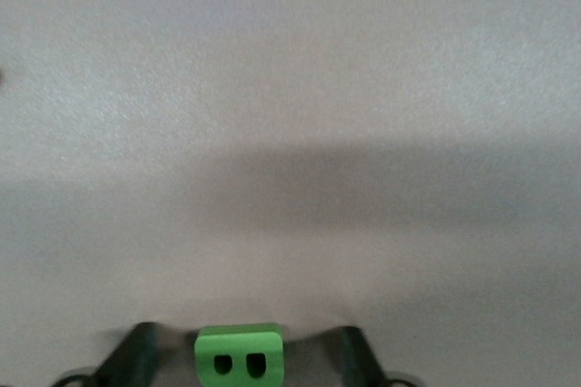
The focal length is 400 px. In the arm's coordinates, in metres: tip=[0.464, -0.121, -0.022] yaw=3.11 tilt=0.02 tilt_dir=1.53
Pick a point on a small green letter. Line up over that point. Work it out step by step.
Small green letter: at (239, 356)
Going straight down, the gripper lands at: (248, 351)
Gap right in the image: about -0.001 m
Gap up in the image: about 0.010 m
Image right, in the arm's axes = (cos(yaw), sin(yaw)) = (cos(3.11), sin(3.11)) = (-1.000, 0.032)
Image up, in the arm's axes = (-sin(yaw), cos(yaw)) = (-0.032, -1.000)
Move = gap right * image right + gap up * image up = -0.001 * (-1.000, 0.032) + 0.010 * (-0.032, -1.000) = (0.001, -0.010) m
Goal = tip + move = (0.464, -0.121) + (0.001, -0.010) = (0.465, -0.131) m
Distance to move = sqrt(0.001^2 + (-0.010)^2) = 0.010 m
Lined up before moving (within 0.02 m)? 0.010 < 0.02, so yes
